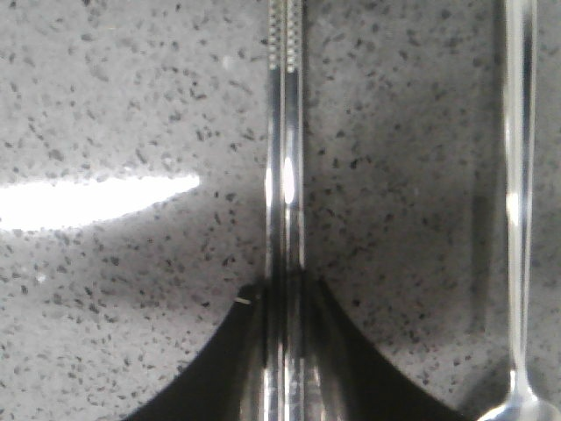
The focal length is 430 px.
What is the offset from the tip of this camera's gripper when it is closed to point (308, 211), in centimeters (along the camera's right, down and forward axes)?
(0.5, -2.9, 0.1)

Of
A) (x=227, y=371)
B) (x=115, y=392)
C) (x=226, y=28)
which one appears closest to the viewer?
(x=227, y=371)

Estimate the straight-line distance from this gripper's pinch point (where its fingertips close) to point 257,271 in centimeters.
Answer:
1.6

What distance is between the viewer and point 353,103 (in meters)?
0.110

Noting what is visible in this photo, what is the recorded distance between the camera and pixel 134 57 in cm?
10.4

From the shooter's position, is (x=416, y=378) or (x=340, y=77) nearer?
(x=340, y=77)

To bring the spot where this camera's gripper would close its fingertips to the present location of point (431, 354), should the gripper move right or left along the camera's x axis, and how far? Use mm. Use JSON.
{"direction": "right", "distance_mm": 44}

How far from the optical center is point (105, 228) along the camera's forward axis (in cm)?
11.5

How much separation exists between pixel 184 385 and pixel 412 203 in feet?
0.250

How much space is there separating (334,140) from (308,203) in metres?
0.018

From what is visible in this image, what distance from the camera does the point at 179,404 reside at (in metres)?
0.065

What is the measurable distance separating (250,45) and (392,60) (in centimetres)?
3.5

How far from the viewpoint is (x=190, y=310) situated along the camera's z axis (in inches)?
4.85

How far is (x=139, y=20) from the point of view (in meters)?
0.102

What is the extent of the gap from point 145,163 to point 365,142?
0.057 m

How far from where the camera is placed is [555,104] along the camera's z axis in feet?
0.372

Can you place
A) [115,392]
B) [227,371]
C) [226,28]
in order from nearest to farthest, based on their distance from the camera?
[227,371] < [226,28] < [115,392]

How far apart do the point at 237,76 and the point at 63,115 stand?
0.143 ft

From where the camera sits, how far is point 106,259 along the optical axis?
0.117 m

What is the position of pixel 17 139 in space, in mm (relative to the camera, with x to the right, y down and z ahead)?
(-64, -15, 108)

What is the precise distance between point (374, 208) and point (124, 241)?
2.68 inches

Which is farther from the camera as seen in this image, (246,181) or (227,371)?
(246,181)

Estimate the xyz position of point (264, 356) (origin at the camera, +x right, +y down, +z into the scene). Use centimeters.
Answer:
(-0.4, 4.2, 11.7)

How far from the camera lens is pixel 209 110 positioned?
4.27 inches

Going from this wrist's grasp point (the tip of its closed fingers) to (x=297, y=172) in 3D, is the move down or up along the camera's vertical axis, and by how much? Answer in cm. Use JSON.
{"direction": "up", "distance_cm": 3.9}

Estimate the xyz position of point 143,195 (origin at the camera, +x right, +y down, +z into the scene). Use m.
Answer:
(-0.035, -0.001, 0.113)
